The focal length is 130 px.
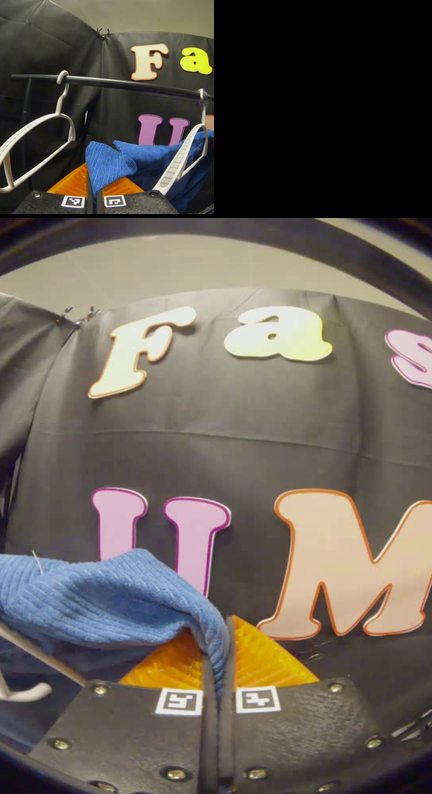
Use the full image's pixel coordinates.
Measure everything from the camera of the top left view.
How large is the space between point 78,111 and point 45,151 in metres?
0.342

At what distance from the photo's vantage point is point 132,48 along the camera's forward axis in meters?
0.856

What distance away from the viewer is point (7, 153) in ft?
0.253

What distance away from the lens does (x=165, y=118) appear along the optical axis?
2.180ft

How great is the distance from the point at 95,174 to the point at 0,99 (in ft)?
1.448

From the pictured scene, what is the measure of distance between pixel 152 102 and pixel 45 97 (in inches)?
23.33

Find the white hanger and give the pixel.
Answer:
[181,159]

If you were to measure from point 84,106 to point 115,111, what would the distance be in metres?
0.205

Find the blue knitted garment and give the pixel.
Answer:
(142, 158)

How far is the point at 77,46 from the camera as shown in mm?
705

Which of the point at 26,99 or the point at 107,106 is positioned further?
the point at 107,106

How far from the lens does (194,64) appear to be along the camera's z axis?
25.06 inches

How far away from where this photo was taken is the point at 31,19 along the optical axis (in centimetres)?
38.1

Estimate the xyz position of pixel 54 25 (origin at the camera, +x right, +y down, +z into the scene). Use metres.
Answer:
(-0.281, -0.522, 0.519)

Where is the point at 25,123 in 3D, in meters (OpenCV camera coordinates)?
(-0.159, 0.039, 0.209)

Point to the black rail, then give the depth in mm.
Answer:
[126,84], 212 mm

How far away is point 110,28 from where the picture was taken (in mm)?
1041

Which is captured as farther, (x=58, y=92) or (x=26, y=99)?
(x=58, y=92)

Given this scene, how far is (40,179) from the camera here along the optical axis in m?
0.485

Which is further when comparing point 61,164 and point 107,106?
point 107,106
